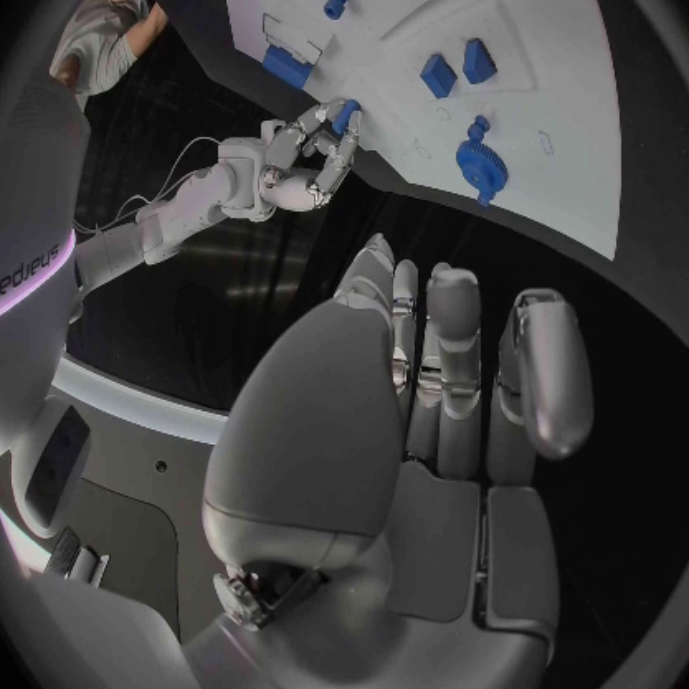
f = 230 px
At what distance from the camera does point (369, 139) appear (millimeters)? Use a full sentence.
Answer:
Along the camera's viewing axis, point (369, 139) is 291 mm out.
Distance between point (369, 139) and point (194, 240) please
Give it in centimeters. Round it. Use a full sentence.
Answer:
The vector from point (369, 139) to point (194, 240) has a length of 87 cm.
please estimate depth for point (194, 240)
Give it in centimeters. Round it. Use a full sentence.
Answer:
Point (194, 240) sits 80 cm from the camera.
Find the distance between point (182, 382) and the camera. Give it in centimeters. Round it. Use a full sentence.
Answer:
In this image, the depth of point (182, 382) is roughly 114 cm.
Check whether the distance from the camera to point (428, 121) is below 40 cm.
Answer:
Yes
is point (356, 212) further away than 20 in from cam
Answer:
Yes
